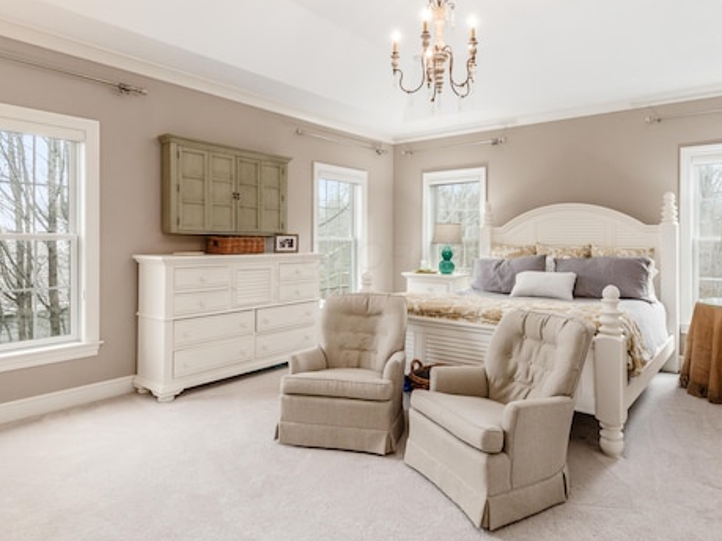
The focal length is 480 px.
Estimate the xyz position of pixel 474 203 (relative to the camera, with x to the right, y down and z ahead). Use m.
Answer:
(1.43, -0.84, 5.91)

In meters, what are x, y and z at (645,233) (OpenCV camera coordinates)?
(2.77, -0.36, 4.44)

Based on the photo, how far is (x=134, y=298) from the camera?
13.6 ft

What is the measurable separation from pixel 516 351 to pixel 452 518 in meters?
0.98

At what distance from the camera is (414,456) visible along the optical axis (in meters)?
2.65

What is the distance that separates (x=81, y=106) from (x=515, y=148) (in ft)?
14.0

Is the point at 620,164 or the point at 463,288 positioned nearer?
the point at 620,164

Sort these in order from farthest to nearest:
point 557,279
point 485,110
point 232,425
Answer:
point 485,110, point 557,279, point 232,425

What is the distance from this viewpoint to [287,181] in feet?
16.6

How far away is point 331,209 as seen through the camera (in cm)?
589

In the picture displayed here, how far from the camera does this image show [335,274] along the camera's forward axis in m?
6.01

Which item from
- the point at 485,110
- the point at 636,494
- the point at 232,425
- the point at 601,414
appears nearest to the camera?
the point at 636,494

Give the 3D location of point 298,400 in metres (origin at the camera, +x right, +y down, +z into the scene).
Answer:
(-0.37, 0.78, 2.99)

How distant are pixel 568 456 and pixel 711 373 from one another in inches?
67.7

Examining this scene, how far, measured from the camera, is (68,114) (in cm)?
369

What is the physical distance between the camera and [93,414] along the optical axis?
3.66 m

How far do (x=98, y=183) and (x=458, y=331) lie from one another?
2.96 m

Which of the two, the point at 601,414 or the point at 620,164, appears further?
the point at 620,164

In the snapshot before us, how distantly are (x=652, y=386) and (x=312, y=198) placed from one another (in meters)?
3.88

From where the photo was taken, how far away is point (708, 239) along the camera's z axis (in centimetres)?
433

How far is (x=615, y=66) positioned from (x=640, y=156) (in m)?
1.09

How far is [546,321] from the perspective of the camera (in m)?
2.59

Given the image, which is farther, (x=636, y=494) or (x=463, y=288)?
(x=463, y=288)
